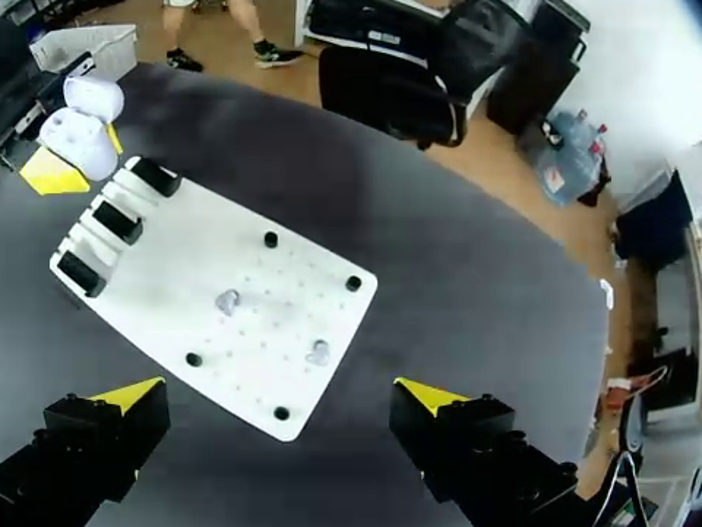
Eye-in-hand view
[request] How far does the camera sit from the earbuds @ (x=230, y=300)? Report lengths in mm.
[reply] ~214 millimetres.
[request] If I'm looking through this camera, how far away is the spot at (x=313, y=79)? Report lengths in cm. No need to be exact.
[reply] ~154 centimetres.
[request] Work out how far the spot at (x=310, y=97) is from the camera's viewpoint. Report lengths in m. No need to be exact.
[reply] ~1.47 metres.
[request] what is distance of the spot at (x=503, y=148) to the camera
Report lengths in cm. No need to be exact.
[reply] ~164 centimetres.
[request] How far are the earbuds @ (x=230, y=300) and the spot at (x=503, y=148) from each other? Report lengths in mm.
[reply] ~1912 millimetres.
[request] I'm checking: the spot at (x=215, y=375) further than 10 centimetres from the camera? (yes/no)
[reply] Yes.
